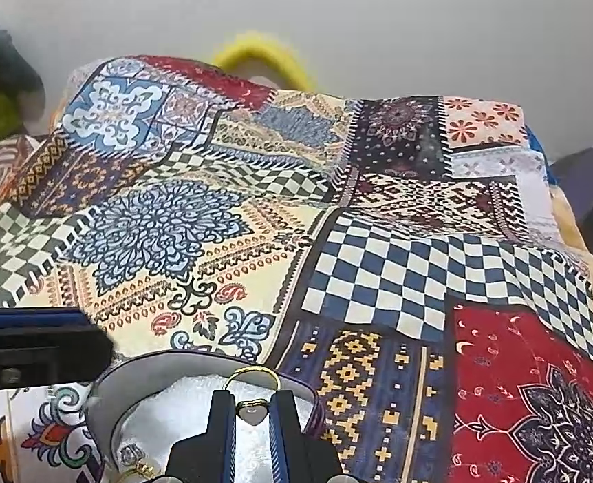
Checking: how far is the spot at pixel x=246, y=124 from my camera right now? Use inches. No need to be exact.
21 in
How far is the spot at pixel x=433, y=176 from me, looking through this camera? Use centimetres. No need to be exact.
54 cm
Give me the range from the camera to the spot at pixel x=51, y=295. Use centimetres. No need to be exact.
25 cm
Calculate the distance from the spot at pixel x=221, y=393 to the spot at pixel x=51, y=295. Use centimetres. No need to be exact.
19 cm
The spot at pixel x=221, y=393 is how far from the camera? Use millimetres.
113 mm
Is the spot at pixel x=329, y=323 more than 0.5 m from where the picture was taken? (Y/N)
N
